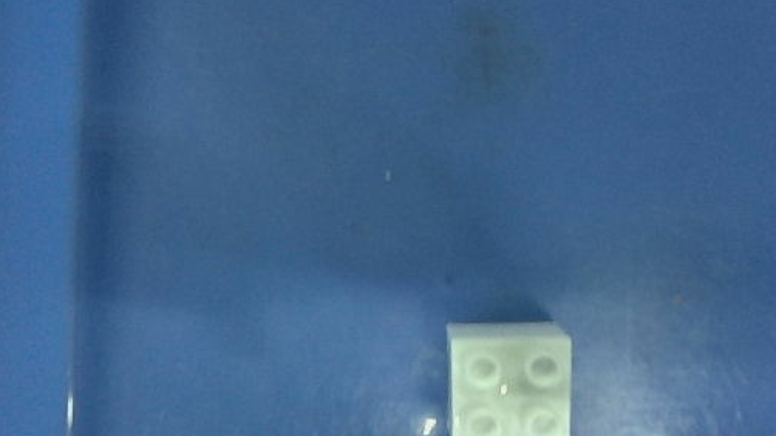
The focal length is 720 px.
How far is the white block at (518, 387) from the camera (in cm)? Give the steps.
True span ~ 3.3 cm
Endpoints: (450, 387), (569, 387)
Span in the image = 569 - 450 = 119 px
Depth = focal length * true span / span in the image = 720 * 3.3 / 119 = 20.0 cm
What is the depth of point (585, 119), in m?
0.208
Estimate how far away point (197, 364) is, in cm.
22.0
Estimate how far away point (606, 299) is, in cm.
21.5
